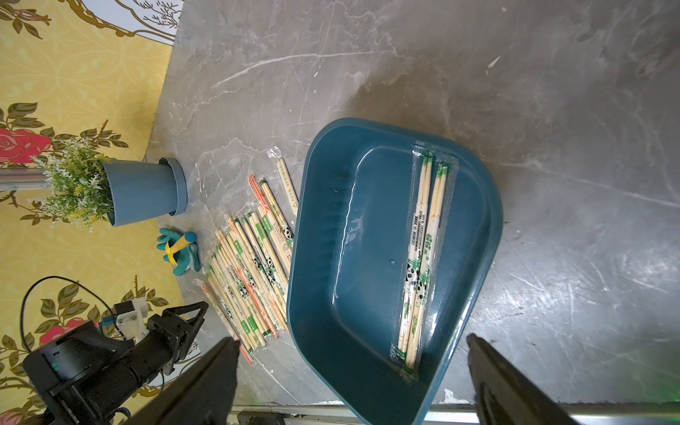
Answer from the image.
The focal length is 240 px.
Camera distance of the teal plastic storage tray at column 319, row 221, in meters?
0.250
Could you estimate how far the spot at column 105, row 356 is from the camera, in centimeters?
32.5
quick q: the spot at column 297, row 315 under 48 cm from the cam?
yes
